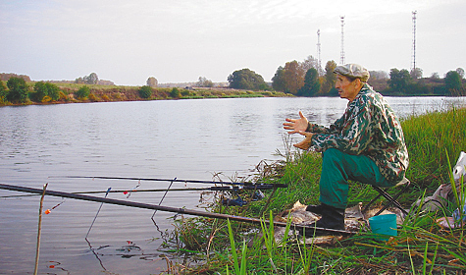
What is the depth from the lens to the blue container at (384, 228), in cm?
284.0
